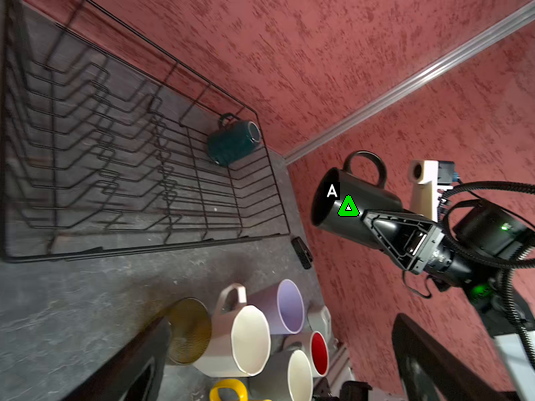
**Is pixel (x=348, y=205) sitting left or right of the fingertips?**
right

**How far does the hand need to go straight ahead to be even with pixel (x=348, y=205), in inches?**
7.1 inches

